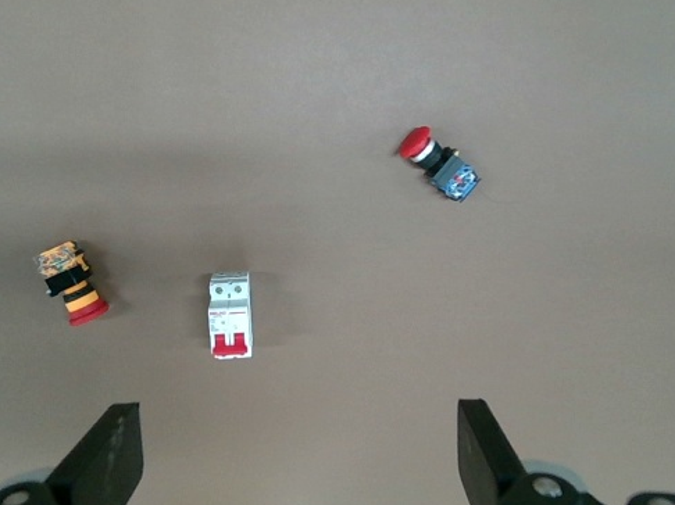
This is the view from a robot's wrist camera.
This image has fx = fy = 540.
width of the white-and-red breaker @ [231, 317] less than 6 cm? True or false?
true

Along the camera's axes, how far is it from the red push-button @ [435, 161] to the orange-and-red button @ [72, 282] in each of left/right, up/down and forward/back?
left: 34.0 cm; down: 11.4 cm; back: 2.1 cm

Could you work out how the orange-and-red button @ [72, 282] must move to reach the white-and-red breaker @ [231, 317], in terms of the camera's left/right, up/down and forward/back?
right: 15.0 cm; down: 3.0 cm; back: 1.1 cm

